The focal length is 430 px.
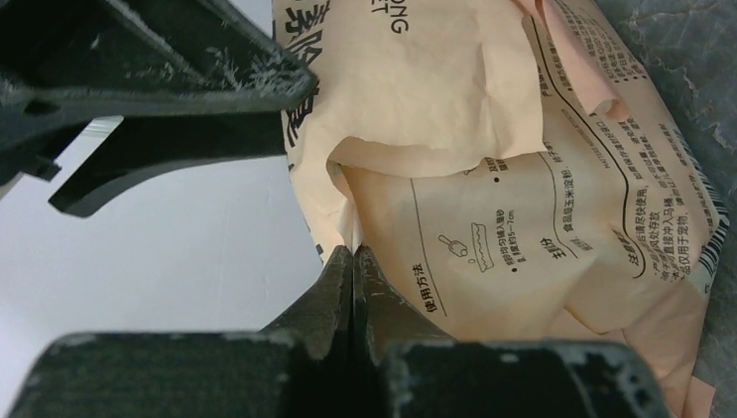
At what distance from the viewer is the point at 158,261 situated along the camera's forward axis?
0.582 metres

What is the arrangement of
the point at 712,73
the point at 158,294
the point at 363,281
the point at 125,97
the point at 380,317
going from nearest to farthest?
the point at 380,317 → the point at 363,281 → the point at 125,97 → the point at 712,73 → the point at 158,294

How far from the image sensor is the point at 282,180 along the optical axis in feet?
2.245

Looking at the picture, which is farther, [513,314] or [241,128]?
[241,128]

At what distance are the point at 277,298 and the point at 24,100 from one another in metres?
0.506

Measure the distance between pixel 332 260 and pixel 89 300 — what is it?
55.2 cm

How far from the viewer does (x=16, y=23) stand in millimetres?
122

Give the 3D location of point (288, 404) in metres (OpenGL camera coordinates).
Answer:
(-0.006, -0.015, -0.034)

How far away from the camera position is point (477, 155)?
14.6 centimetres

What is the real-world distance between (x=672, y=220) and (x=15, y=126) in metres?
0.217

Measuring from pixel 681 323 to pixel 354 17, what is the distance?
174 millimetres

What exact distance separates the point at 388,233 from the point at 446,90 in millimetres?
54

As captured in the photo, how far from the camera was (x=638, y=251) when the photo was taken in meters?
0.153

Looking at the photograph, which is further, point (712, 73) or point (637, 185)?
point (712, 73)

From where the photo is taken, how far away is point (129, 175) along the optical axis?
194 millimetres

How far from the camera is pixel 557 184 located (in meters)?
0.153

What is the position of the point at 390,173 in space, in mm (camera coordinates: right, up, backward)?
(8, 13, -152)

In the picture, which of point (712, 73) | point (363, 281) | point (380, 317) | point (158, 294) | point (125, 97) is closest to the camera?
point (380, 317)

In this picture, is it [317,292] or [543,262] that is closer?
[317,292]

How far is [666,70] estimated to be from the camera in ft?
0.700

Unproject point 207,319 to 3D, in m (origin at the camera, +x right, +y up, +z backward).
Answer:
(-0.213, -0.146, -0.565)

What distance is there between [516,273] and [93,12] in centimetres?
16.6

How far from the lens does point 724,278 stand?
0.600ft
